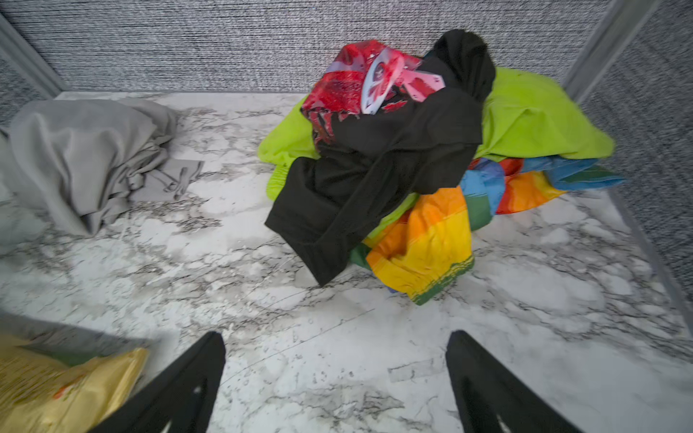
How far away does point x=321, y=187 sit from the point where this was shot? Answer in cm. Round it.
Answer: 27 cm
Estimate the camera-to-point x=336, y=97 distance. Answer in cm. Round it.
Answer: 30 cm
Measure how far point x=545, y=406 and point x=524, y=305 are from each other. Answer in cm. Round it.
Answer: 27 cm
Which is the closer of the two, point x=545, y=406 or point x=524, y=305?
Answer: point x=545, y=406
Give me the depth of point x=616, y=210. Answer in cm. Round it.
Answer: 33 cm
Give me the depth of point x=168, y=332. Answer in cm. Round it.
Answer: 28 cm
